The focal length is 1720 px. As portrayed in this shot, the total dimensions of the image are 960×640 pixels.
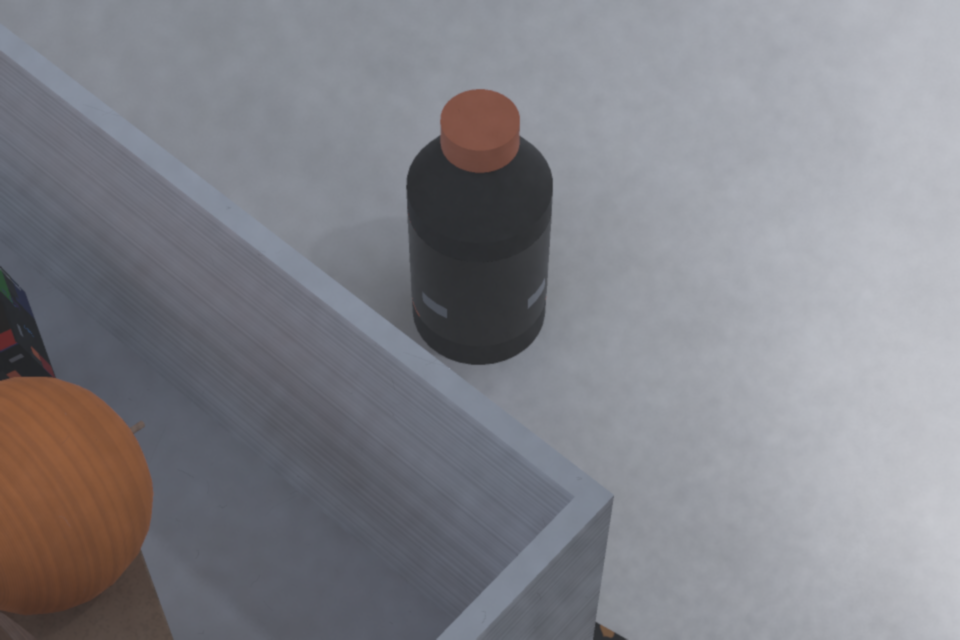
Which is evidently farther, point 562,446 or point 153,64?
point 153,64

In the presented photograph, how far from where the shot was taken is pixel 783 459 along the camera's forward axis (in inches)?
27.91

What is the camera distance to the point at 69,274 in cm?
72.2

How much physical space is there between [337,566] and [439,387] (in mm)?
174

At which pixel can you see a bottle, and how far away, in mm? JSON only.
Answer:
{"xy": [479, 232], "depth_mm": 659}

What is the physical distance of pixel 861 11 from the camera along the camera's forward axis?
0.85 meters

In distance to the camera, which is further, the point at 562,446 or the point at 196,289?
the point at 562,446

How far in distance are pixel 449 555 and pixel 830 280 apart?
241 mm

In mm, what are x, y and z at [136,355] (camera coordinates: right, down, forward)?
(-146, 15, 730)

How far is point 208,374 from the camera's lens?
2.221ft

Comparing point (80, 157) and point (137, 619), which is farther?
point (80, 157)

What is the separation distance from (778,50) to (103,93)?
12.79 inches

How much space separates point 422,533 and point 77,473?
14.0 centimetres

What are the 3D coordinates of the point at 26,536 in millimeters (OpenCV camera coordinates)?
(-139, 66, 525)

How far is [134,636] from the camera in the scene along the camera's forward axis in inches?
22.64

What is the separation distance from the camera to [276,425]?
0.66 metres

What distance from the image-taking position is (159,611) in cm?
58.0

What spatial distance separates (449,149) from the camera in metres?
0.64
